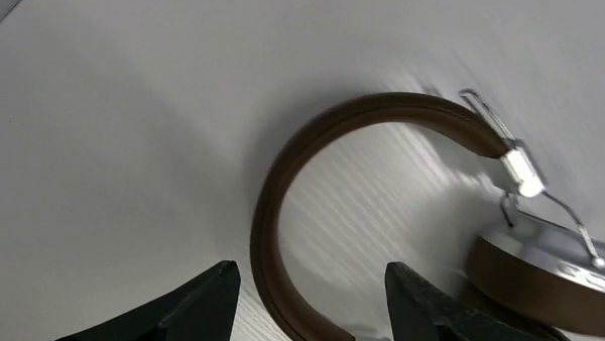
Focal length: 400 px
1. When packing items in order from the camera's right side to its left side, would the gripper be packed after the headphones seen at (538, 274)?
Yes.
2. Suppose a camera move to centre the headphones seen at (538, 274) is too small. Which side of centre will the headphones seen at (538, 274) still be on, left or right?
Right.
